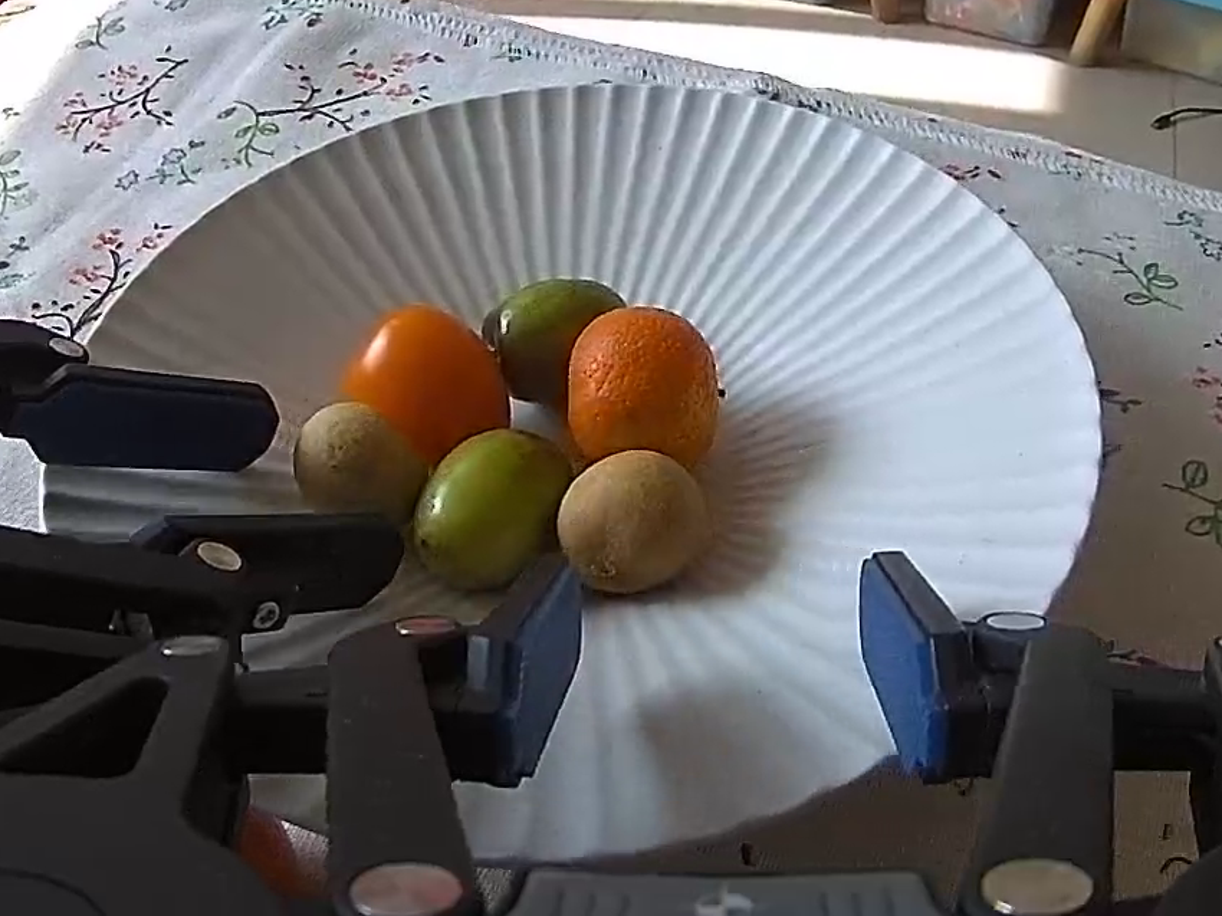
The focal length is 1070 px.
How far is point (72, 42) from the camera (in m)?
0.372
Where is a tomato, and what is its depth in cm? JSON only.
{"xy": [427, 373], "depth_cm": 21.1}
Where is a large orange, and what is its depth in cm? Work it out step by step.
Position in the image: (643, 380)
Endpoints: (568, 379), (720, 390)
Apparent span = √((720 - 568)² + (390 - 379)²) = 152 px
True span ≈ 3.0 cm
Distance = focal length × true span / apparent span = 1070 × 3.0 / 152 = 21.1 cm
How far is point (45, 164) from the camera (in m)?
0.325
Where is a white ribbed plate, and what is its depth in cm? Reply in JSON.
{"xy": [907, 380], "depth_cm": 22.2}
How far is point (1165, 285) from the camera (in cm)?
29.5
